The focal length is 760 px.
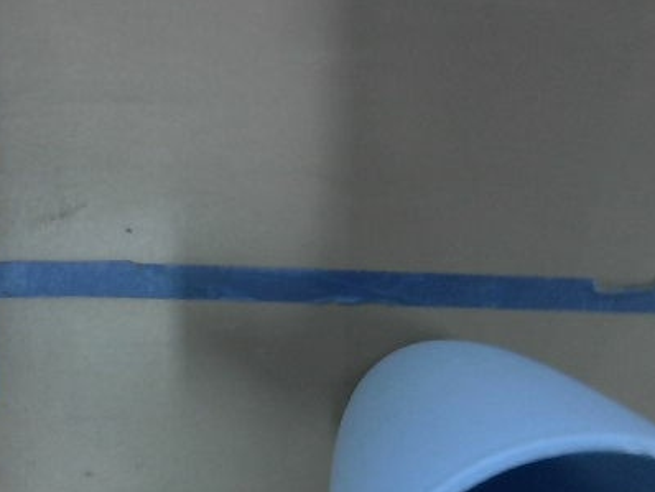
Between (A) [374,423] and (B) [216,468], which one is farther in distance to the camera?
(B) [216,468]

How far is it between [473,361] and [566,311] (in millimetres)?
44

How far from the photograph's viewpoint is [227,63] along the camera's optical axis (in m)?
0.207

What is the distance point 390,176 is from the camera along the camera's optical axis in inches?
8.53

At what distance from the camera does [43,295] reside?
209mm

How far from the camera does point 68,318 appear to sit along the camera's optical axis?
8.30 inches

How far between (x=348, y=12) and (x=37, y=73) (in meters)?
0.084

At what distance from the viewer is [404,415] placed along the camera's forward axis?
0.560 feet

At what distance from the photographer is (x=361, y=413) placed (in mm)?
198

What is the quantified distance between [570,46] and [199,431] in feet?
0.493

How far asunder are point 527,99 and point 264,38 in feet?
0.244

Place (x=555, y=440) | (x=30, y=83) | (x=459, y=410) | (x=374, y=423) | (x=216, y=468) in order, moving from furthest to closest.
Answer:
1. (x=216, y=468)
2. (x=30, y=83)
3. (x=374, y=423)
4. (x=459, y=410)
5. (x=555, y=440)

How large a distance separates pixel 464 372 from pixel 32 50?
0.139 meters

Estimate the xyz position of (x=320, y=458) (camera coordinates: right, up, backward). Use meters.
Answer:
(-0.002, -0.064, -0.225)

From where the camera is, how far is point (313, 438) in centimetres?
22.4

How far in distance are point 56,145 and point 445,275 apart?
0.114 m

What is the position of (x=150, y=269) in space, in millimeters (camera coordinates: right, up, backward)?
(-50, -6, -212)

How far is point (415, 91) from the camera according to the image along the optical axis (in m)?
0.214

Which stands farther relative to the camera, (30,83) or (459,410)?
(30,83)

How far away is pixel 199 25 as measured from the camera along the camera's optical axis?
20.5 cm

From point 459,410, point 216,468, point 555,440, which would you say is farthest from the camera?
point 216,468

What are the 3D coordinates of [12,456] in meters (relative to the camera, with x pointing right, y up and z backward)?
(-0.092, -0.061, -0.214)

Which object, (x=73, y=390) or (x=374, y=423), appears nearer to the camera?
(x=374, y=423)
